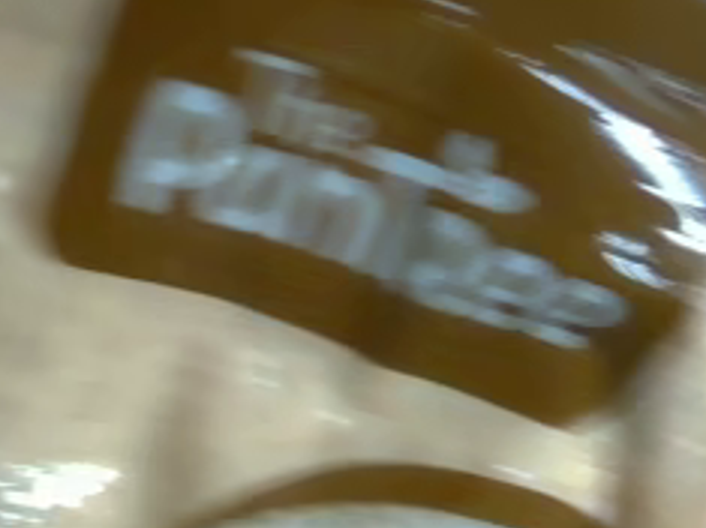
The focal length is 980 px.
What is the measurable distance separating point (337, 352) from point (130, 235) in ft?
0.085

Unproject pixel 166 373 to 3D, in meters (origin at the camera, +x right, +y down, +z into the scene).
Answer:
(-0.021, 0.012, 0.105)

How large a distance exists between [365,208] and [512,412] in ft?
0.093

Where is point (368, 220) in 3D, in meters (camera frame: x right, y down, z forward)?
(0.001, -0.005, 0.104)

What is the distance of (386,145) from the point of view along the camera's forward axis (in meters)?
0.103

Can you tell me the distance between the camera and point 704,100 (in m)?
0.107

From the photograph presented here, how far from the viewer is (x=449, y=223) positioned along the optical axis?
105 millimetres

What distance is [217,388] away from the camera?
10.6 cm

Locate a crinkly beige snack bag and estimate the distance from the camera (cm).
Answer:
[340,322], 10.6 cm

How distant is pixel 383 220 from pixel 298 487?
0.032 metres

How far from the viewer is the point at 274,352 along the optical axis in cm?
10.6

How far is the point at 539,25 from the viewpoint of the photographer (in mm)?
103

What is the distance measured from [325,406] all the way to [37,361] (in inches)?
1.26

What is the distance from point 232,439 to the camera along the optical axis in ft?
0.354

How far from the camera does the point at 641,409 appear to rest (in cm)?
11.2
